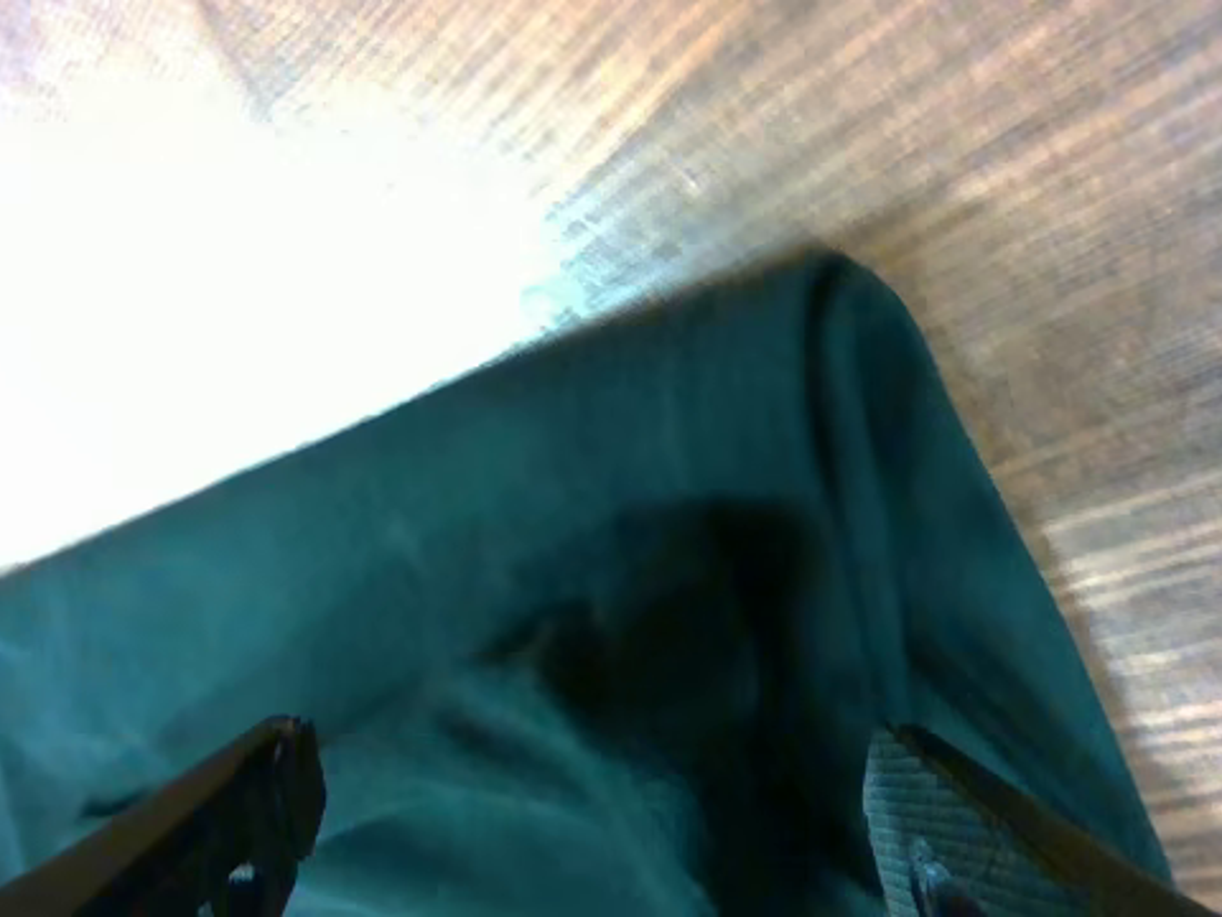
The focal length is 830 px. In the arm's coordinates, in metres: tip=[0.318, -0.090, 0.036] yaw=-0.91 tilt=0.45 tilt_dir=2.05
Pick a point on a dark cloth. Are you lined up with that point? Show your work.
Dark cloth: pixel (596, 589)
Where the gripper would land: (714, 587)
Error right in the picture ≈ -0.021 m
Error up in the picture ≈ -0.005 m
Picture right, in the arm's axes = (cos(yaw), sin(yaw)) = (cos(-0.91), sin(-0.91)) = (0.614, -0.790)
Picture up, in the arm's axes = (-sin(yaw), cos(yaw)) = (0.790, 0.614)
Move = error right * picture right + error up * picture up = -0.021 * (0.614, -0.790) + (-0.005) * (0.790, 0.614) = (-0.017, 0.014) m
Target = tip + move = (0.318, -0.090) + (-0.017, 0.014) = (0.301, -0.076) m
Length of the move = sqrt((-0.017)^2 + 0.014^2) = 0.022 m
Lined up (within 0.02 m)? 0.022 >= 0.02, so no
